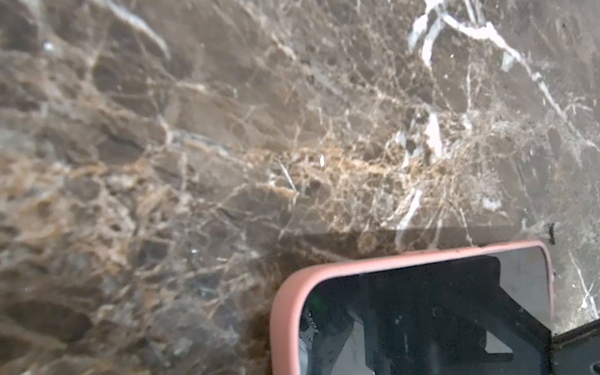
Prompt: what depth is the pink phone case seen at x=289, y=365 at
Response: Around 3.4 in.

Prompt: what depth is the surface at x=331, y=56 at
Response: Around 4.8 in.

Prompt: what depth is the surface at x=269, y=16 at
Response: Around 4.4 in.

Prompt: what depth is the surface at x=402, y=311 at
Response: Around 4.4 in.

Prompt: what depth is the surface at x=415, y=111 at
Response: Around 5.7 in.

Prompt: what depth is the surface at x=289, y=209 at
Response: Around 4.2 in.

